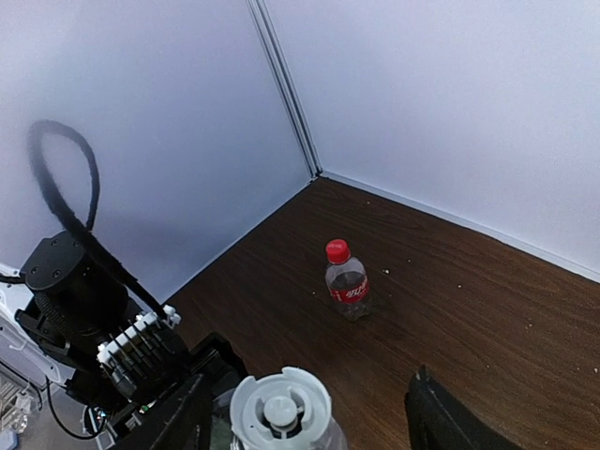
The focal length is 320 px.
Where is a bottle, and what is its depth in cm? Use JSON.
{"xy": [347, 280], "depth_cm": 45.1}
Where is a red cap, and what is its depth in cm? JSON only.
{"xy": [338, 250], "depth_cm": 42.6}
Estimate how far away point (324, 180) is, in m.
0.86
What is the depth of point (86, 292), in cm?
16.5
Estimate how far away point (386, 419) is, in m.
0.37
